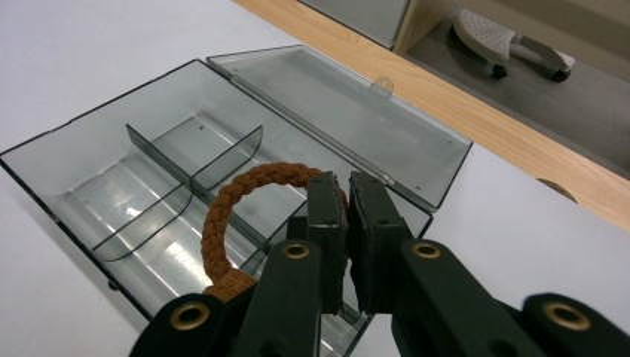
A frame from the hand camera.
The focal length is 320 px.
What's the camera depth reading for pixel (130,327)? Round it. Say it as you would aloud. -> Six inches
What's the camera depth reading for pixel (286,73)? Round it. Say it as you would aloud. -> Eleven inches
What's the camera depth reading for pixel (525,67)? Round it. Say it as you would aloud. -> Sixty-five inches
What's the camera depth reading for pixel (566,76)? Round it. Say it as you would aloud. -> Sixty-three inches
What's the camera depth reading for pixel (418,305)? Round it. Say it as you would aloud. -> Two inches
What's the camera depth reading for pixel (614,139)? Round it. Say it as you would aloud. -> Fifty-six inches
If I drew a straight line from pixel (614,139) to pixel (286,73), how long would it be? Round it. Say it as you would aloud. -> Sixty-nine inches
